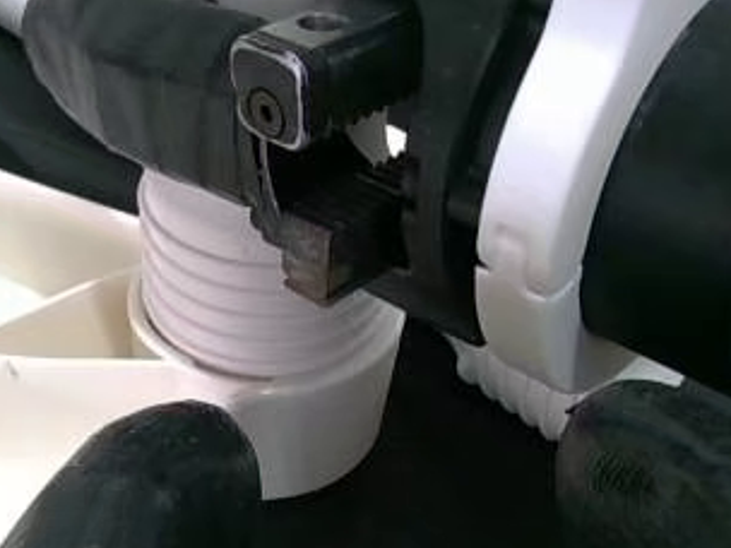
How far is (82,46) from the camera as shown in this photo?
0.13 meters

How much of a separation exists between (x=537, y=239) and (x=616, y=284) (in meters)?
0.01

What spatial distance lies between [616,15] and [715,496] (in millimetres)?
46

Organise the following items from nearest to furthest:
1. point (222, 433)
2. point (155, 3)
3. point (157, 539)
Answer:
point (157, 539), point (222, 433), point (155, 3)

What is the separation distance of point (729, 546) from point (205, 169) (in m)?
0.08

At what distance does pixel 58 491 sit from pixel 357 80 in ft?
0.18

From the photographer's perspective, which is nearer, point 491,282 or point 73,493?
point 73,493

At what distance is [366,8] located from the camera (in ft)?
0.36

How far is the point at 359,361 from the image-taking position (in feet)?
0.56

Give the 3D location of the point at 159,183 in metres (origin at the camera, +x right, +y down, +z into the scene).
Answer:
(-0.032, -0.014, 0.151)

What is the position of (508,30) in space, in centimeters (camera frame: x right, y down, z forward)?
(1.5, -2.5, 10.3)

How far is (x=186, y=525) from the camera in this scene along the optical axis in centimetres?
7.6

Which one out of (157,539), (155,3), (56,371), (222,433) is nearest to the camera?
(157,539)

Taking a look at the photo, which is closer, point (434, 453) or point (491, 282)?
point (491, 282)

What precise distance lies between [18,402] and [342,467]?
62mm

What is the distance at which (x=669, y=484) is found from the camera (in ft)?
0.26

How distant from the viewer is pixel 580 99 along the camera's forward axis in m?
0.10

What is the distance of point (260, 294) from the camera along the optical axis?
0.513 ft

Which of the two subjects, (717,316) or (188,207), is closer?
(717,316)

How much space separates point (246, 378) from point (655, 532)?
97 millimetres

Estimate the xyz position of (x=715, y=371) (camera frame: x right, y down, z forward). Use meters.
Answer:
(0.036, 0.010, 0.101)

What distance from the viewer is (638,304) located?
0.10 metres

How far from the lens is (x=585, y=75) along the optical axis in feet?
0.31
